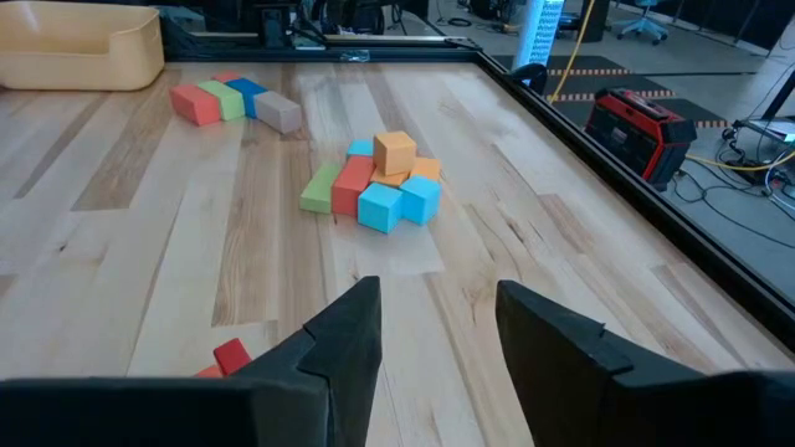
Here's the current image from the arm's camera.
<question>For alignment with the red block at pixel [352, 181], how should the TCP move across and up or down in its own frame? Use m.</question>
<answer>left: 0.058 m / down: 0.034 m</answer>
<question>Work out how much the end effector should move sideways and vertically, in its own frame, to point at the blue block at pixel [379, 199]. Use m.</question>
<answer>left: 0.032 m / down: 0.044 m</answer>
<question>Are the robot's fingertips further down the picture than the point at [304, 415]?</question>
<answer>no</answer>
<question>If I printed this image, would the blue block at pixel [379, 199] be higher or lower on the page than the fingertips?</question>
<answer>higher</answer>
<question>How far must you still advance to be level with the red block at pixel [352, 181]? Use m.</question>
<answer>roughly 0.257 m</answer>
